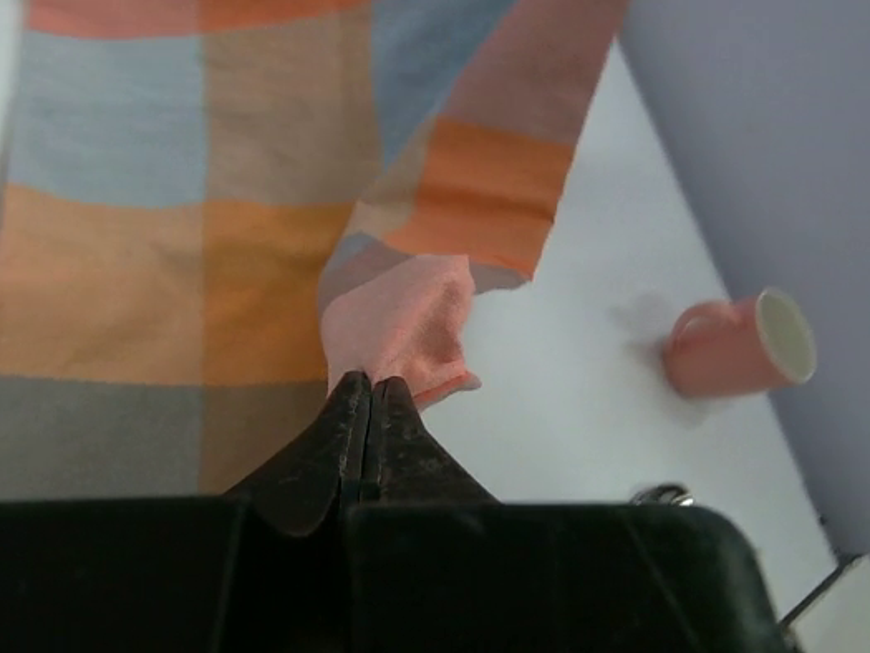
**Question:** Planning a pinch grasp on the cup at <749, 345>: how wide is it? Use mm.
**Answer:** approx. 79 mm

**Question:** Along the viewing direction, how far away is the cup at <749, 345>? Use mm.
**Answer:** approx. 520 mm

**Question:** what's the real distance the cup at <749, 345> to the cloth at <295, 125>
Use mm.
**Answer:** approx. 393 mm

